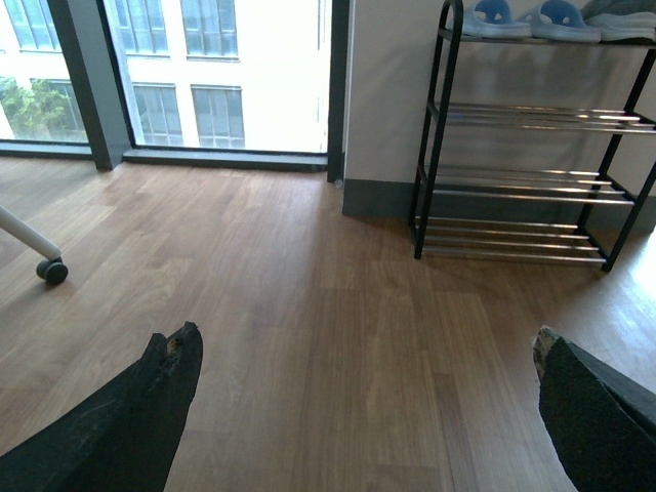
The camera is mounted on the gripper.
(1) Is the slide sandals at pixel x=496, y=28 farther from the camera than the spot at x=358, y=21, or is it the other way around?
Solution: The spot at x=358, y=21
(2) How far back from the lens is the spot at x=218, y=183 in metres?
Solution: 1.432 meters
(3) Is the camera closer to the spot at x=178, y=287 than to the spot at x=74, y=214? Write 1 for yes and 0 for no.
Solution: 1
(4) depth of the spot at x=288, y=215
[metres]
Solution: 1.254 meters
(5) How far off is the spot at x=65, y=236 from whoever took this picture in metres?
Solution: 1.101 meters
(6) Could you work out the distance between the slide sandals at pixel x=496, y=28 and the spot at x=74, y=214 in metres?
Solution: 1.208 meters
